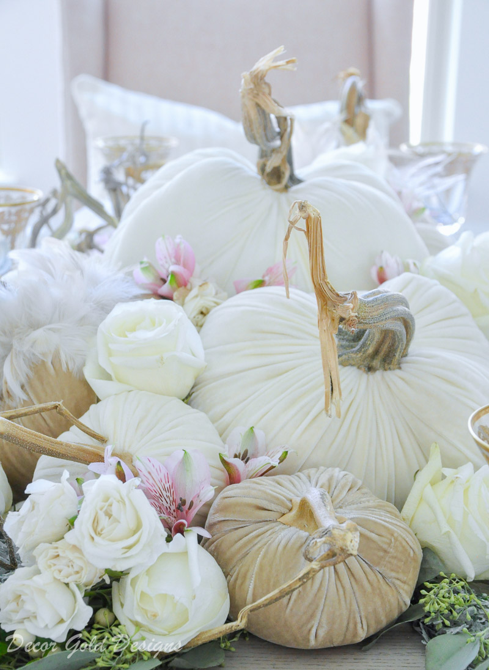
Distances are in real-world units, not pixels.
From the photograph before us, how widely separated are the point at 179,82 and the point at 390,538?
6.45 ft

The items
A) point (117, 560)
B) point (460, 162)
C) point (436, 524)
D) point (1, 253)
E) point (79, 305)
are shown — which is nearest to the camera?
point (117, 560)

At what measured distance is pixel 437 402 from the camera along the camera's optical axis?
0.50 metres

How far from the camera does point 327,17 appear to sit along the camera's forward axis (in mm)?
2059

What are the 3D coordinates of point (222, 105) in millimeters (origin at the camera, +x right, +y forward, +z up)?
(-70, 2088, 737)

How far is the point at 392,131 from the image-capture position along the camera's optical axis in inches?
81.1

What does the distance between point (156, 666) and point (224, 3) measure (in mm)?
2093

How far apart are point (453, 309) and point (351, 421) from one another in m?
0.17

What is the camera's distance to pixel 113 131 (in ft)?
5.94

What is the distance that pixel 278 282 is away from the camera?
624mm

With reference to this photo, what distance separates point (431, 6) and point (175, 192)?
2.25 meters

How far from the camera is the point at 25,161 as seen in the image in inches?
120

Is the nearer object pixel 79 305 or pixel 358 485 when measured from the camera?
pixel 358 485

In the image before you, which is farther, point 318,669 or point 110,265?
point 110,265

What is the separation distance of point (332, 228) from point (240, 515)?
0.34 m

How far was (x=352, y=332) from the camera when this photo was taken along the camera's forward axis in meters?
0.49

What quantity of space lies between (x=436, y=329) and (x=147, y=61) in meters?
1.82

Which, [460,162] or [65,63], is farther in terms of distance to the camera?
[65,63]

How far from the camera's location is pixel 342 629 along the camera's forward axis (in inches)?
15.3

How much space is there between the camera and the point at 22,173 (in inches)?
120

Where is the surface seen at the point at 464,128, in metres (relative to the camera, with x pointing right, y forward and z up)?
(0.87, 2.58, 0.82)

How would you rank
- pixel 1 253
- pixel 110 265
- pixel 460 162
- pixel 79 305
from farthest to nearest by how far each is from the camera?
1. pixel 460 162
2. pixel 1 253
3. pixel 110 265
4. pixel 79 305

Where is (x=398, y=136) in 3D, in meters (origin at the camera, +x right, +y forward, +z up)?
(0.49, 2.06, 0.63)
